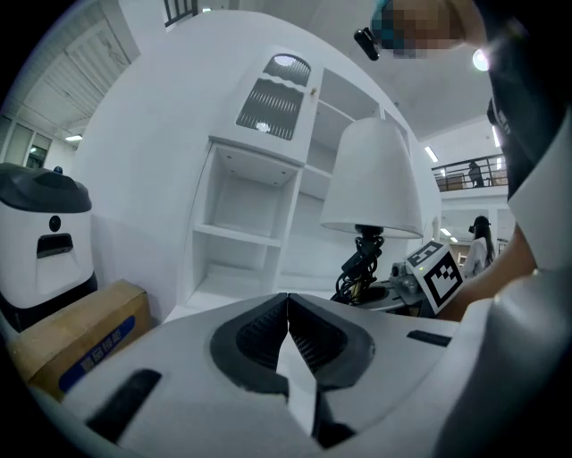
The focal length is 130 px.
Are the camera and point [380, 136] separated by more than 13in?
No.
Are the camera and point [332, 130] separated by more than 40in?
No.
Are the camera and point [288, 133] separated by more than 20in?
No.
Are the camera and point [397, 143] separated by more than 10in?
No.
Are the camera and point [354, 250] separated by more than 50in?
No.
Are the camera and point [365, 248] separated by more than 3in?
Yes.
